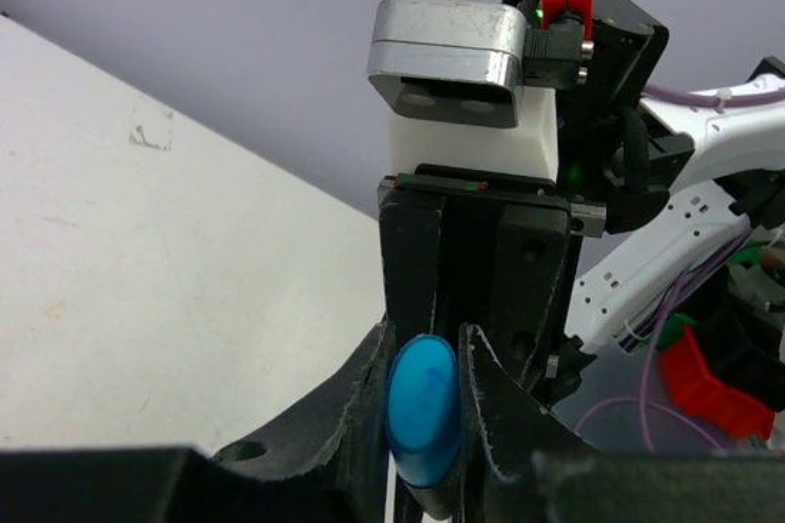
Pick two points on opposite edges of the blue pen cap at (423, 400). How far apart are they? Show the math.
Physical size ≈ 3.1 cm
Edges: (423, 335), (423, 486)
Size in the image = 486 - 335 = 151 px
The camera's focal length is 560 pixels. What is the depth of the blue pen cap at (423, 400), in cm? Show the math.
Distance = focal length * physical size / size in the image = 560 * 3.1 / 151 = 11.5 cm
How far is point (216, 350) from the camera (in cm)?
49.4
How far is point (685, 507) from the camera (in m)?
0.032
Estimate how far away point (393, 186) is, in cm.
18.9
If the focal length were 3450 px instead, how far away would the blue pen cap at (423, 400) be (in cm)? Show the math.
Distance = focal length * physical size / size in the image = 3450 * 3.1 / 151 = 70.8 cm
